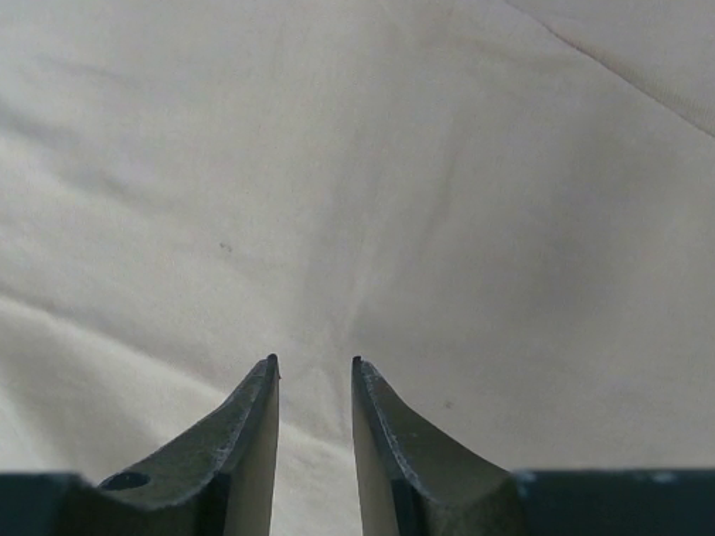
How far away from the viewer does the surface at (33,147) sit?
That's 20.5 centimeters.
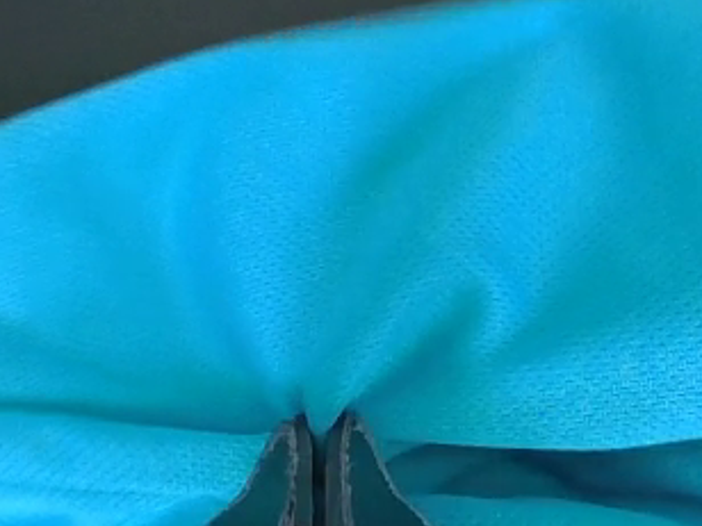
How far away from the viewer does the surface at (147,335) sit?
That's 15.4 centimeters.
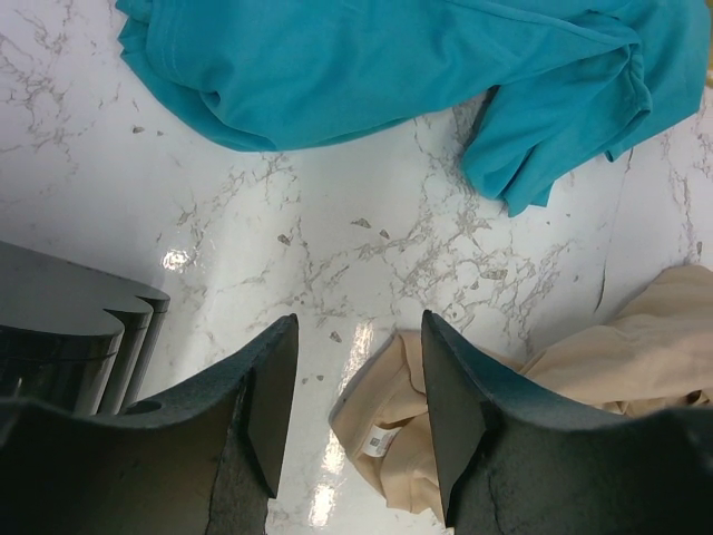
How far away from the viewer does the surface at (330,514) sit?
That's 34.8 centimeters.
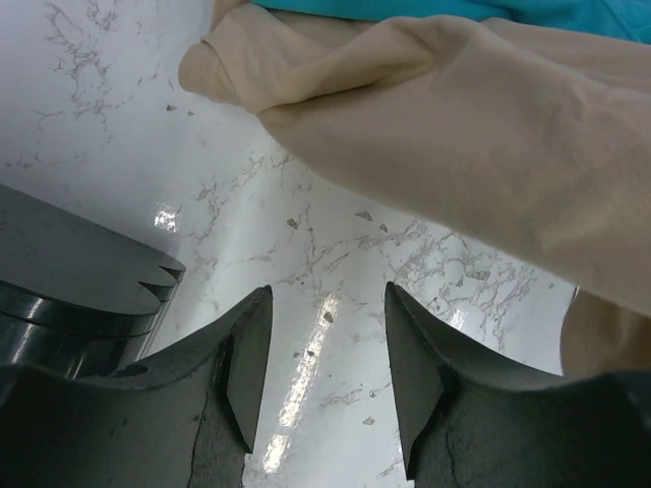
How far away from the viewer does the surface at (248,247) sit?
That's 31.7 centimeters.
